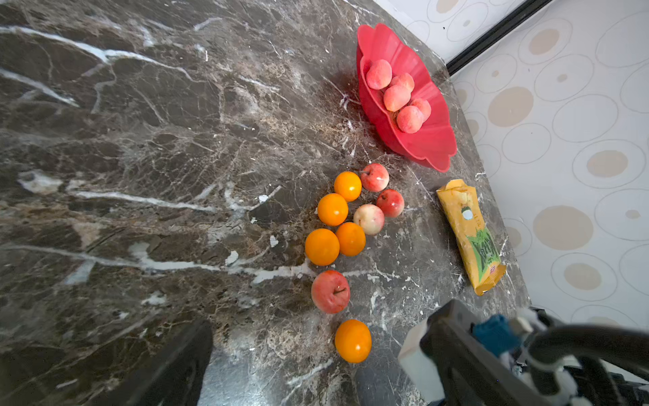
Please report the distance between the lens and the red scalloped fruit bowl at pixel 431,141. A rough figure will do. 0.43 metres or so.
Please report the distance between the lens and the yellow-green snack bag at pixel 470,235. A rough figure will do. 0.41 metres or so.
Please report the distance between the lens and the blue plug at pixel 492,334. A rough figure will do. 0.12 metres or so.
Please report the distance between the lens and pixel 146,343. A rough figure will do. 0.14 metres or so.
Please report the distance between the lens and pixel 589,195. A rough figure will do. 0.54 metres or so.
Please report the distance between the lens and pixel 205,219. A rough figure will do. 0.18 metres or so.
